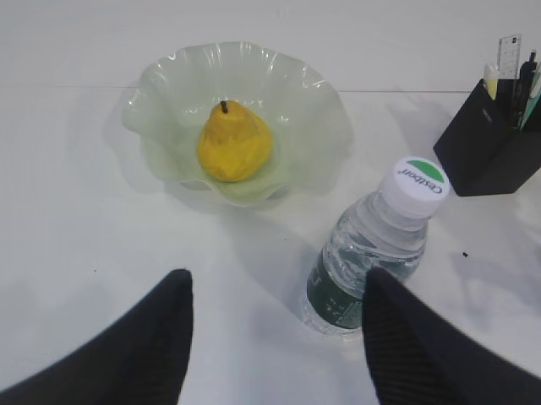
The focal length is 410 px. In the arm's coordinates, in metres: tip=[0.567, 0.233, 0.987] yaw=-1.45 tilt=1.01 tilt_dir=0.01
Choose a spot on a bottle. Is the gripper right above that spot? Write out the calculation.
Bottle: at (380, 232)
Where the gripper would land: below the picture
Gap right in the picture ≈ 0.075 m
Gap up in the picture ≈ 0.081 m
Picture right, in the arm's axes = (cos(yaw), sin(yaw)) = (cos(-1.45), sin(-1.45)) = (0.121, -0.993)
Picture up, in the arm's axes = (-sin(yaw), cos(yaw)) = (0.993, 0.121)
Move = gap right * picture right + gap up * picture up = 0.075 * (0.121, -0.993) + 0.081 * (0.993, 0.121) = (0.090, -0.065) m
New position = tip + move = (0.567, 0.233) + (0.090, -0.065) = (0.657, 0.168) m
Length of the move = sqrt(0.090^2 + (-0.065)^2) = 0.111 m
Lined up (within 0.02 m)? 0.111 >= 0.02, so no
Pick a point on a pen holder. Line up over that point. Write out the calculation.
Pen holder: at (487, 156)
Where the gripper would land: below the picture
Gap right in the picture ≈ 0.237 m
Gap up in the picture ≈ 0.227 m
Picture right, in the arm's axes = (cos(yaw), sin(yaw)) = (cos(-1.45), sin(-1.45)) = (0.121, -0.993)
Picture up, in the arm's axes = (-sin(yaw), cos(yaw)) = (0.993, 0.121)
Move = gap right * picture right + gap up * picture up = 0.237 * (0.121, -0.993) + 0.227 * (0.993, 0.121) = (0.254, -0.208) m
New position = tip + move = (0.567, 0.233) + (0.254, -0.208) = (0.821, 0.025) m
Length of the move = sqrt(0.254^2 + (-0.208)^2) = 0.328 m
Lined up before moving (within 0.02 m)? 0.328 >= 0.02, so no
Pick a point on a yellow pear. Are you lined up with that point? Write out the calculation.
Yellow pear: at (235, 143)
Where the gripper would land: below the picture
Gap right in the picture ≈ -0.007 m
Gap up in the picture ≈ 0.209 m
Picture right, in the arm's axes = (cos(yaw), sin(yaw)) = (cos(-1.45), sin(-1.45)) = (0.121, -0.993)
Picture up, in the arm's axes = (-sin(yaw), cos(yaw)) = (0.993, 0.121)
Move = gap right * picture right + gap up * picture up = -0.007 * (0.121, -0.993) + 0.209 * (0.993, 0.121) = (0.207, 0.032) m
New position = tip + move = (0.567, 0.233) + (0.207, 0.032) = (0.774, 0.265) m
Length of the move = sqrt(0.207^2 + 0.032^2) = 0.209 m
Lined up (within 0.02 m)? 0.209 >= 0.02, so no
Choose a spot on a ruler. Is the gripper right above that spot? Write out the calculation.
Ruler: at (510, 44)
Where the gripper would land: below the picture
Gap right in the picture ≈ 0.243 m
Gap up in the picture ≈ 0.311 m
Picture right, in the arm's axes = (cos(yaw), sin(yaw)) = (cos(-1.45), sin(-1.45)) = (0.121, -0.993)
Picture up, in the arm's axes = (-sin(yaw), cos(yaw)) = (0.993, 0.121)
Move = gap right * picture right + gap up * picture up = 0.243 * (0.121, -0.993) + 0.311 * (0.993, 0.121) = (0.338, -0.204) m
New position = tip + move = (0.567, 0.233) + (0.338, -0.204) = (0.905, 0.029) m
Length of the move = sqrt(0.338^2 + (-0.204)^2) = 0.395 m
Lined up (within 0.02 m)? 0.395 >= 0.02, so no
